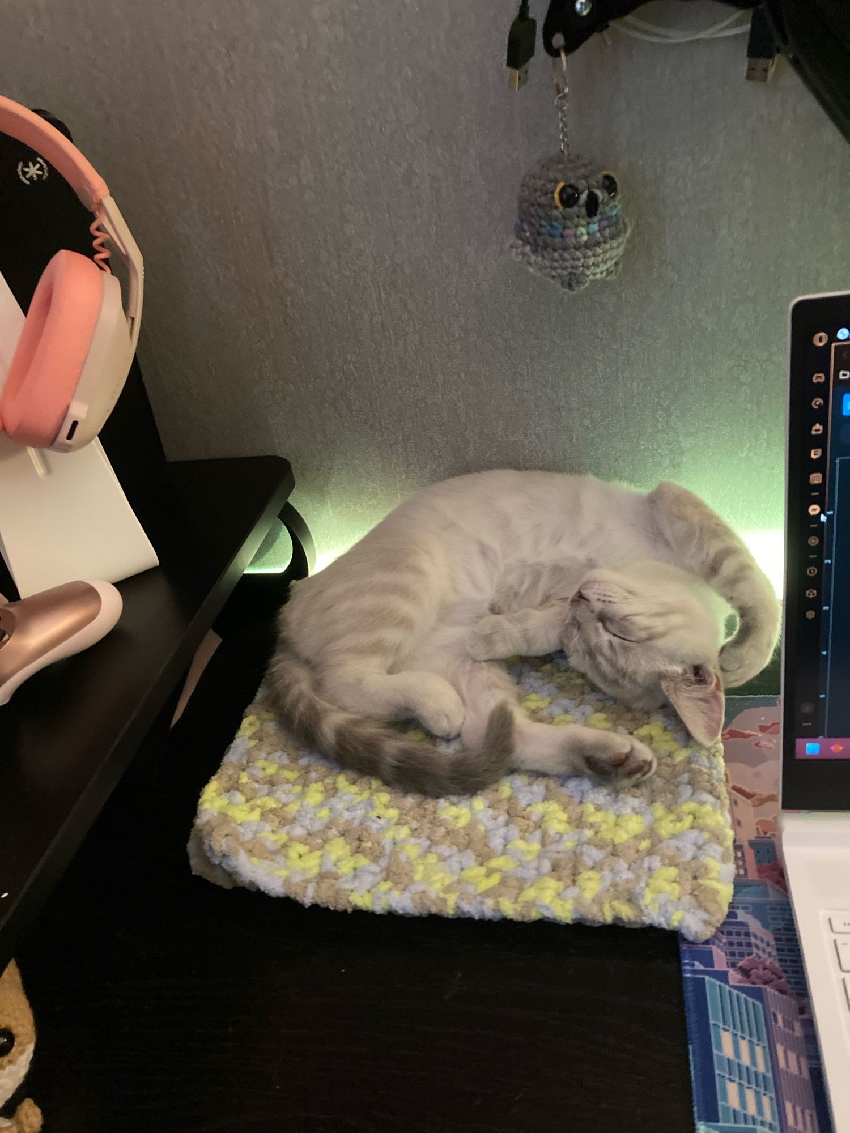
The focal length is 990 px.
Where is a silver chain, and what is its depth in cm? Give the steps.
Pixel: (562, 101)
Opposite edges: (561, 47), (568, 160)
Span in pixels = sqrt((568 - 561)^2 + (160 - 47)^2) = 113 px
Actual span: about 7.0 cm
Distance = focal length * actual span / span in pixels = 990 * 7.0 / 113 = 61.3 cm
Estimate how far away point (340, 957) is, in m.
0.53
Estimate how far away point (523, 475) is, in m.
0.76
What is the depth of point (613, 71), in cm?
62.3
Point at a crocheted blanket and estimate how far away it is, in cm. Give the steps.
Pixel: (479, 831)
Opposite edges: (198, 822), (729, 831)
Span in pixels = sqrt((729 - 198)^2 + (831 - 822)^2) = 531 px
Actual span: about 30.4 cm
Distance = focal length * actual span / span in pixels = 990 * 30.4 / 531 = 56.7 cm
